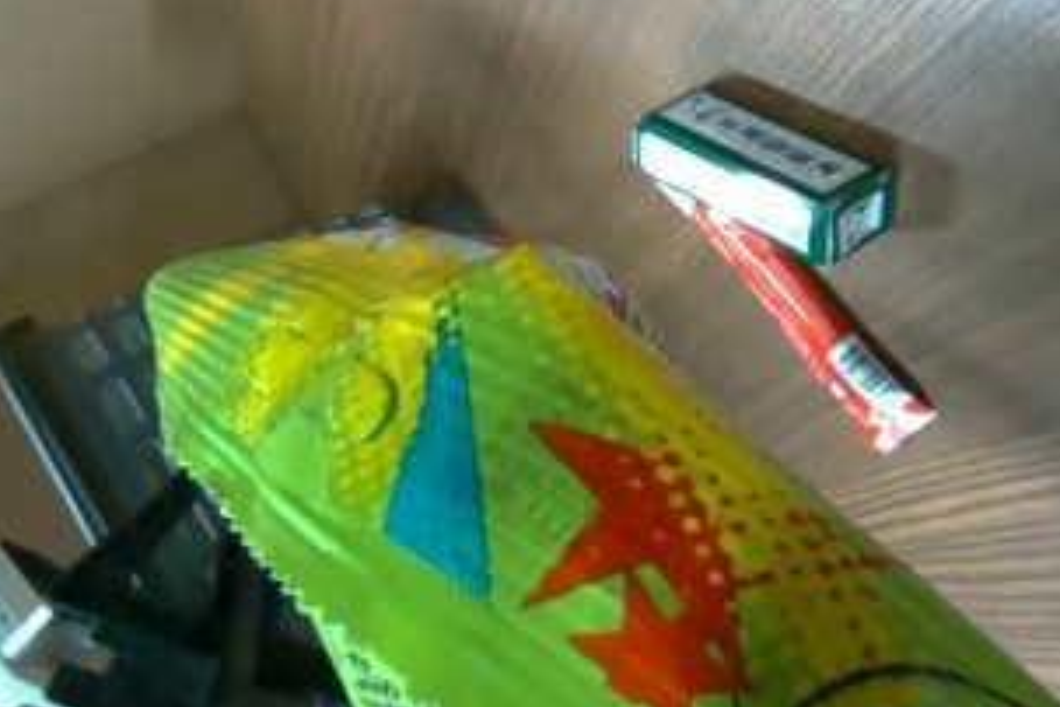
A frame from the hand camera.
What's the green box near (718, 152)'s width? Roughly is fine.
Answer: About 4 cm across.
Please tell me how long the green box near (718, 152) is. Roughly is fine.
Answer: close to 10 cm
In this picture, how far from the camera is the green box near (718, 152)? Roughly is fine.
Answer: About 39 cm from the camera.
